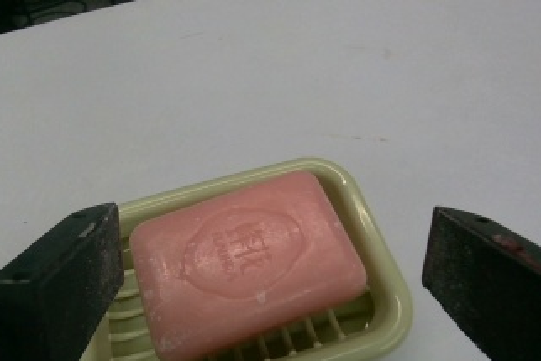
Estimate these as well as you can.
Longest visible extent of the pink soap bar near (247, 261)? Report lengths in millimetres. 74 mm
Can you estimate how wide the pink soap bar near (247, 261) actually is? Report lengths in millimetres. 50 mm
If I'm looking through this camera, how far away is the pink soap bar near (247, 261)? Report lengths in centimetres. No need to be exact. 13 cm
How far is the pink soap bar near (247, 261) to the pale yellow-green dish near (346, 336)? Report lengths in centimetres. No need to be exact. 5 cm
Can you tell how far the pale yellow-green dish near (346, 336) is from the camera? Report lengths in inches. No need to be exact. 5 in
